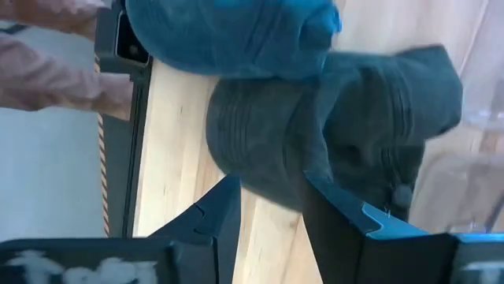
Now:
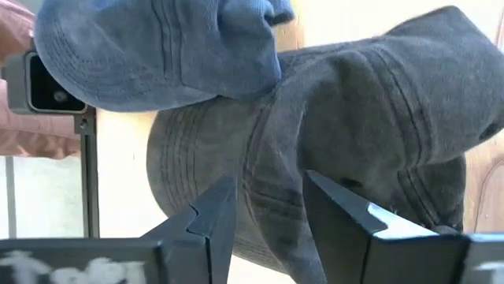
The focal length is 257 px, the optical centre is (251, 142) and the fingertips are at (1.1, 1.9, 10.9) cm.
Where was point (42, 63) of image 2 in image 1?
[128, 21]
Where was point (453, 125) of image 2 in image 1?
[424, 122]
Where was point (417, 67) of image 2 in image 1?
[412, 82]
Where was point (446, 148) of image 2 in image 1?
[417, 137]
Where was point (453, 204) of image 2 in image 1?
[412, 173]
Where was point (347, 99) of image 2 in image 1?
[365, 95]
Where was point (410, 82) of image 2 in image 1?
[406, 91]
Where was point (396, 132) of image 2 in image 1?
[391, 121]
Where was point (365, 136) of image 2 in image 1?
[372, 119]
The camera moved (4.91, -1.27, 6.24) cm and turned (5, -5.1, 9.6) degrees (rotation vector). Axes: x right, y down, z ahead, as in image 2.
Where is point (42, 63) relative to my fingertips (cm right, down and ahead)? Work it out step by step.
In image 1: (128, 21)
Lens distortion: small
Without the rotation = (128, 21) rotated by (-5, 5.1, -9.6) degrees = (143, 70)
Shift in x = 143 - 42 = 101 px
Pixels from centre = 143 - 251 = -108 px
Depth = (focal length * move right - pixels from centre * move ahead) / shift = (257 * 4.91 - (-108) * 6.24) / 101 = (1261.87 - (-673.92)) / 101 = 1935.79 / 101 = 19.2 cm
Right of the camera: about -15.9 cm
Down from the camera: about -5.9 cm
Offset = (right, down, depth) - fingertips = (-15.9, -5.9, 19.2) - (1.1, 1.9, 10.9) = (-17.0, -7.8, 8.3) cm
Would closing now pinch that exact spot? no
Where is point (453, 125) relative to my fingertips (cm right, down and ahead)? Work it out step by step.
In image 1: (424, 122)
Lens distortion: small
Without the rotation = (424, 122) rotated by (-5, 5.1, -9.6) degrees = (453, 112)
Shift in y = 112 - 125 = -13 px
Pixels from centre = 112 - 142 = -30 px
Depth = (focal length * move down - pixels from centre * move ahead) / shift = (257 * (-1.27) - (-30) * 6.24) / (-13) = (-326.39 - (-187.2)) / (-13) = -139.19 / (-13) = 10.7 cm
Right of the camera = (x - centre x) * depth / focal length = (453 - 251) * 10.7 / 257 = 8.4 cm
Down from the camera = (y - centre y) * depth / focal length = (125 - 142) * 10.7 / 257 = -0.7 cm
Offset = (right, down, depth) - fingertips = (8.4, -0.7, 10.7) - (1.1, 1.9, 10.9) = (7.3, -2.6, -0.2) cm
Would closing now pinch that exact spot? no
